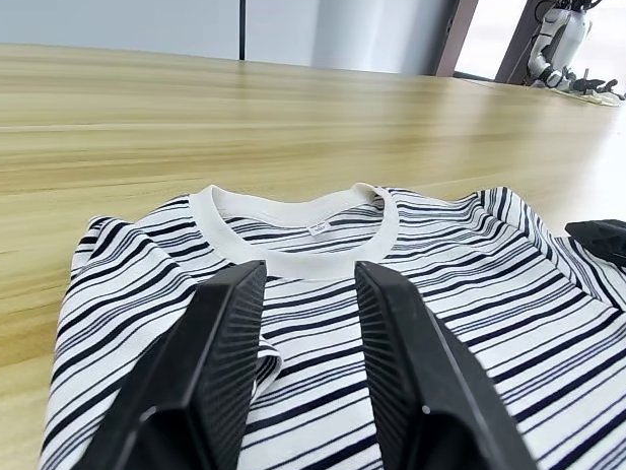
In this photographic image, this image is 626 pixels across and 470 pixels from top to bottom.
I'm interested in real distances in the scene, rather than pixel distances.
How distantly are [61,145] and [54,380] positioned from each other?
25.2 centimetres

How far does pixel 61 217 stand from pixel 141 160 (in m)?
0.096

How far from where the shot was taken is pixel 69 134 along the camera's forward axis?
300 millimetres

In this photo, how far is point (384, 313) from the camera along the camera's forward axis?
0.066 m

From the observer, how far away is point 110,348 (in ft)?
0.383

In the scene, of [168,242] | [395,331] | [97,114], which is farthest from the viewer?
[97,114]

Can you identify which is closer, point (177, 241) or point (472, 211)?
point (177, 241)

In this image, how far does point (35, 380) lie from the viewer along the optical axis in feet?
0.372

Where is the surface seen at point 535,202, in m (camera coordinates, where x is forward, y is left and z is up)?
(0.324, -0.235, 0.034)

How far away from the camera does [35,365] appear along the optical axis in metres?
0.118

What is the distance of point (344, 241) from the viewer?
8.19 inches

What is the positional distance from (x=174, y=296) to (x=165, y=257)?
2.6 cm

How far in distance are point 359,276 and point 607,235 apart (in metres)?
0.244

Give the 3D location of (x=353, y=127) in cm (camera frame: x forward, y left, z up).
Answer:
(46.0, -6.0, 15.7)

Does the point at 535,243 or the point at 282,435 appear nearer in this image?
the point at 282,435

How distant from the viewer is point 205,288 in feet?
0.237

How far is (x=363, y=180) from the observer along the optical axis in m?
0.311

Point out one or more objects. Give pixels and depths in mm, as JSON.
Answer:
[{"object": "collar", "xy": [296, 227], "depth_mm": 214}]
